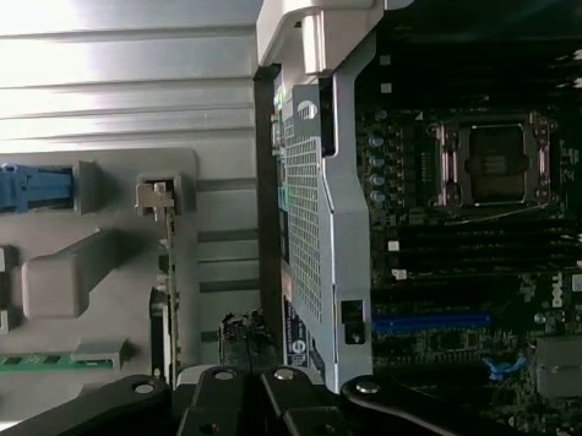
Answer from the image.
(1) Hey, how wide's the processor socket near (495, 159)? In inches, please. No need to be exact.
Solution: About 3 in.
(2) What's the distance from my viewpoint to the processor socket near (495, 159)? In inches, please. No need to be exact.
Solution: About 14 in.
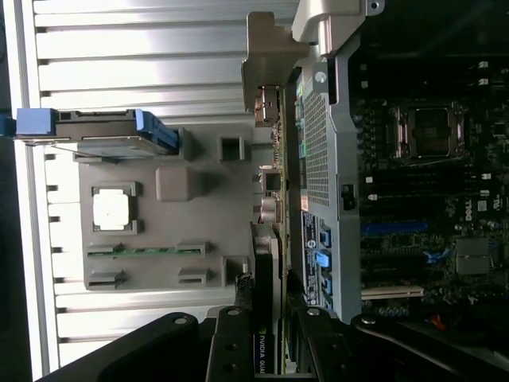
(3) What's the distance from my viewpoint to the processor socket near (430, 127)? In inches, please. No need to be exact.
Solution: About 15 in.
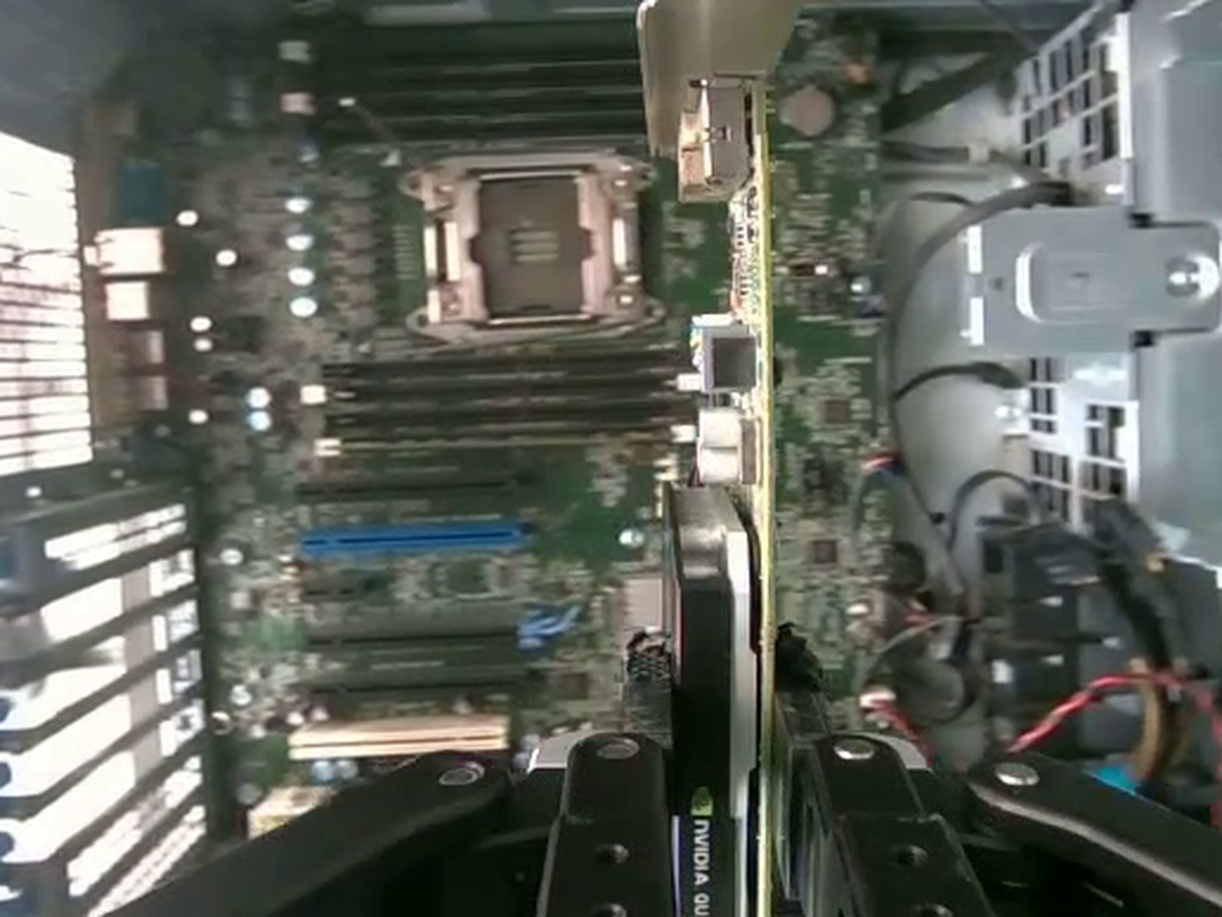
(4) What's the distance from my viewpoint to the processor socket near (530, 235)? In inches, please. No need to be exact.
Solution: About 15 in.
